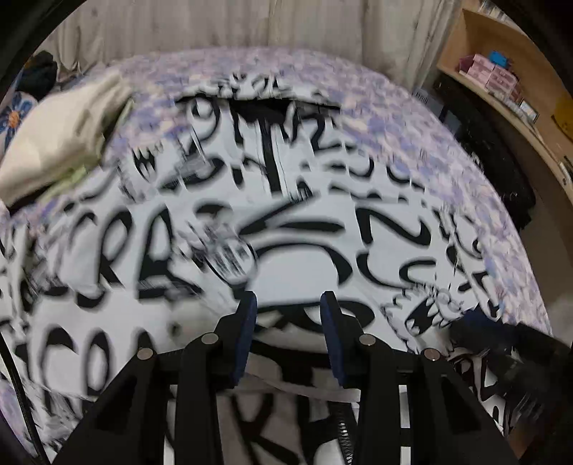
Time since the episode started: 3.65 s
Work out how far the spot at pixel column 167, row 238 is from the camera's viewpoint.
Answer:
174 mm
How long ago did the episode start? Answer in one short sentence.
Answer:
The episode started 3.65 s ago.
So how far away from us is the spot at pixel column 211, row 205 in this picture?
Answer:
200 mm
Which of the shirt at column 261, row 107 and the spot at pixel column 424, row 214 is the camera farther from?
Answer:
the shirt at column 261, row 107
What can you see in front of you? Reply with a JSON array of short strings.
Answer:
["black and white patterned garment", "floral bedding", "cream pillow or cushion", "wooden shelf", "black gripper fingers"]
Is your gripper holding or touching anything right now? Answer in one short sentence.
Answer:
The gripper's fingers are open with nothing gripped between them, though they may be touching the patterned cloth.
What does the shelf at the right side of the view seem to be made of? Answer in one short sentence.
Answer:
It seems to be made of wood.
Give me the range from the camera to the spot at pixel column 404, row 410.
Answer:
115 mm
